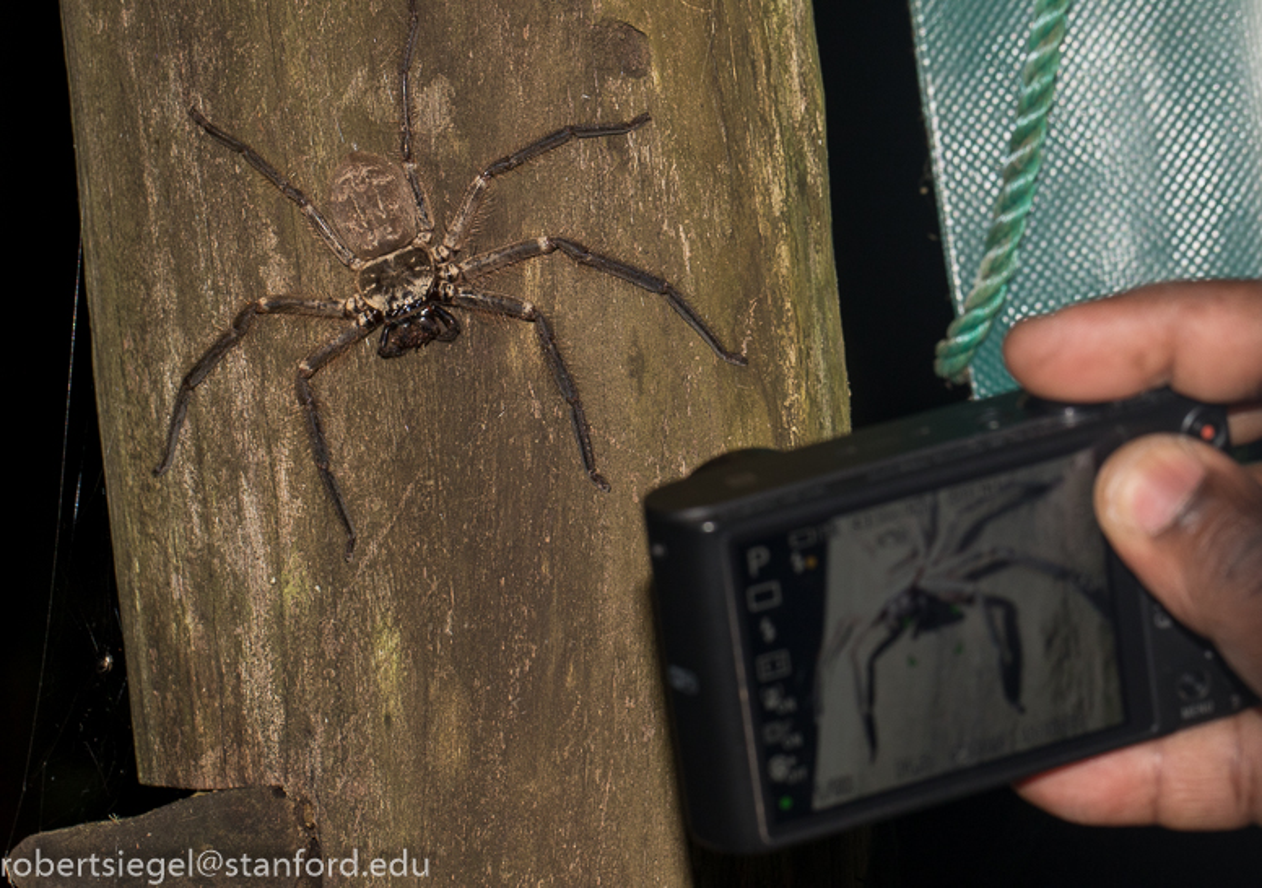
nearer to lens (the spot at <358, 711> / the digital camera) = The digital camera.
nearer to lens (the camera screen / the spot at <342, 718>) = The camera screen.
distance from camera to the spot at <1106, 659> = 20.9cm.
